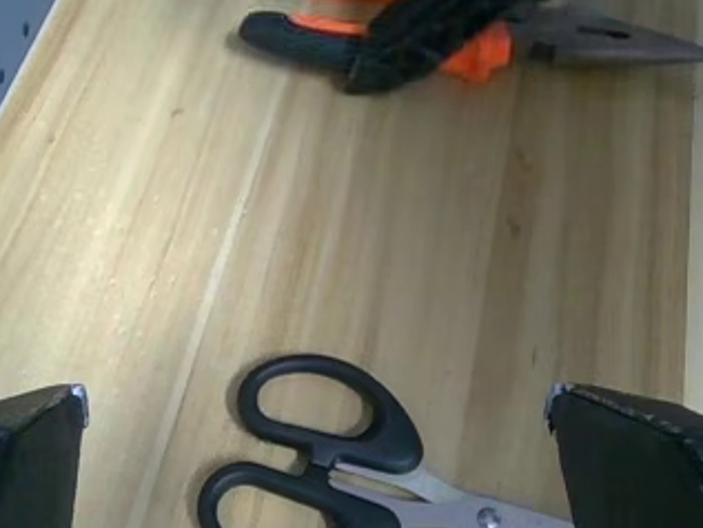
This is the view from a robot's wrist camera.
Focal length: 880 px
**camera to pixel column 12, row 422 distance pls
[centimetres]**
The depth is 8 centimetres.

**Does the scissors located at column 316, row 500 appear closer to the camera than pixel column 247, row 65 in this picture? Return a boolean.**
True

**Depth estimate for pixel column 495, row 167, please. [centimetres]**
Roughly 31 centimetres from the viewpoint.

